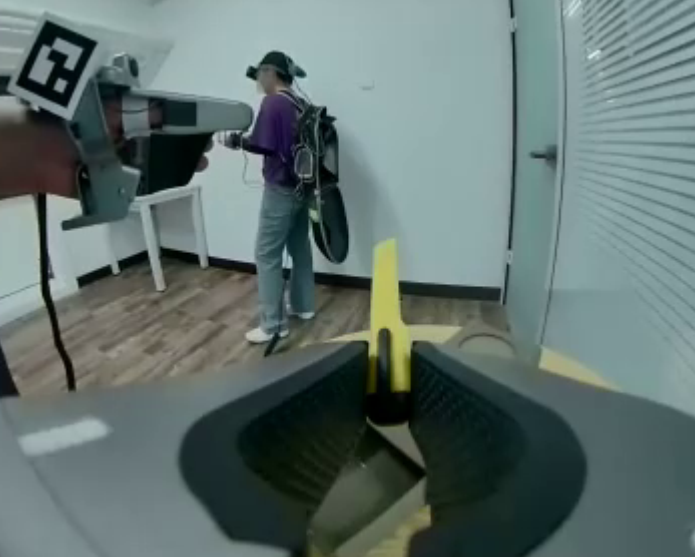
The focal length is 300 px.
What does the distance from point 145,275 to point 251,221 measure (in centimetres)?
115.8

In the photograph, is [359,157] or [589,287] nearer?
[589,287]

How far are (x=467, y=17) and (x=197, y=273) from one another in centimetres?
283.0

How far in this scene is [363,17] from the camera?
1441 mm

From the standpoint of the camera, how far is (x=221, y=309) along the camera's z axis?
2.075 meters

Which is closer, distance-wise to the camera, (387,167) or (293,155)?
(293,155)

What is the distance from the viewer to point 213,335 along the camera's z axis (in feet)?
5.957

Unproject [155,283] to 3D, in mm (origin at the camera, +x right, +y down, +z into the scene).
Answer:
(-1607, 106, 2427)

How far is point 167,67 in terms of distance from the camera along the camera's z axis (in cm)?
216.5

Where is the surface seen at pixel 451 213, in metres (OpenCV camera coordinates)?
(0.648, -0.390, 1.783)

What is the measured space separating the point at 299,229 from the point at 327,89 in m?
0.964

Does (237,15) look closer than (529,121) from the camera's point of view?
No

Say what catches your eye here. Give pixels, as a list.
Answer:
- tray (363, 493)
- knife (383, 287)

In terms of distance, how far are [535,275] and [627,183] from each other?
2.457ft

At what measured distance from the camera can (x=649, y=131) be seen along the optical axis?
305 mm

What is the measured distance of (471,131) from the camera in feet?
4.989

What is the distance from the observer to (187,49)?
2.013m

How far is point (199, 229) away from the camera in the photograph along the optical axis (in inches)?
100.62
